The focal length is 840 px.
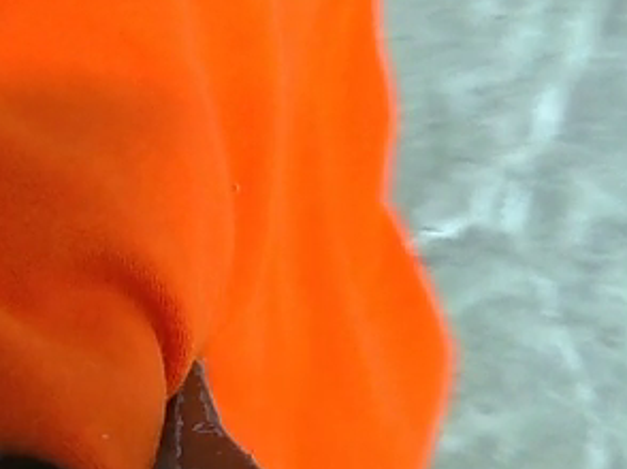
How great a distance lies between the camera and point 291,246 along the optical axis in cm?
22.1

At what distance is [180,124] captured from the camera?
153 mm

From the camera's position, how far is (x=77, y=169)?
12.8 centimetres

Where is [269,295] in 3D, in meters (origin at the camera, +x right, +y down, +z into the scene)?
(-0.011, 0.015, 0.209)

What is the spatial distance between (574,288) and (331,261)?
0.492 ft

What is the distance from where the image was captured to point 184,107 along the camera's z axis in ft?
0.51

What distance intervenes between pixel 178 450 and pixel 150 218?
0.150ft

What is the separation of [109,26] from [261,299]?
7.7 centimetres

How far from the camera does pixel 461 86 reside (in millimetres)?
329

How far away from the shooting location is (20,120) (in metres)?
0.13

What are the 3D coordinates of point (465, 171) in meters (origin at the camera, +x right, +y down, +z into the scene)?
(0.056, -0.023, 0.327)

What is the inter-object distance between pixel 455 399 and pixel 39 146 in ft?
0.74

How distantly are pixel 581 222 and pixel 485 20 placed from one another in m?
0.09

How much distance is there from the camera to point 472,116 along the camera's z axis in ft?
1.08

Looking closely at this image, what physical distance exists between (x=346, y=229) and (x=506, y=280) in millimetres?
112

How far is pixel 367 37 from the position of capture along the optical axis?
0.802 feet

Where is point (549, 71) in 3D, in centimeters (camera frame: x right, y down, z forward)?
(9.1, -6.4, 34.9)

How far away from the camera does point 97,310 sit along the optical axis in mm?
117
